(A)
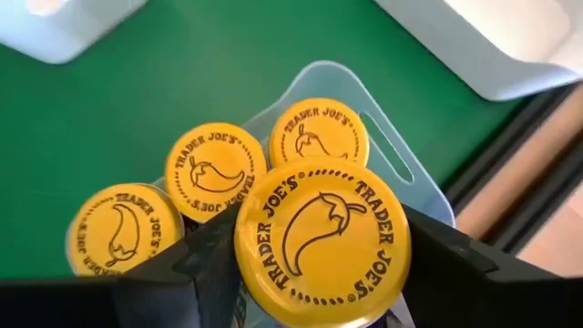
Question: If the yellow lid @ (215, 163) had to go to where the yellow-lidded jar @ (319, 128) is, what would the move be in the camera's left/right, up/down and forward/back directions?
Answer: 4.9 centimetres to the right, 1.7 centimetres up, 0.4 centimetres forward.

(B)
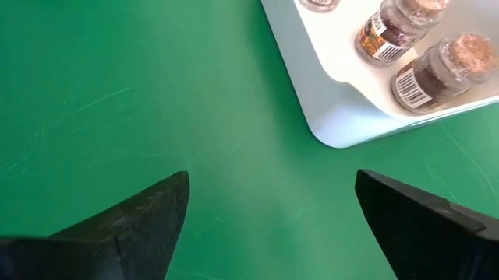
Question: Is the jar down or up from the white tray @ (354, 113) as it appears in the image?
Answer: Up.

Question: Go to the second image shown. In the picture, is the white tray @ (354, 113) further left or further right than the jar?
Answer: Left.

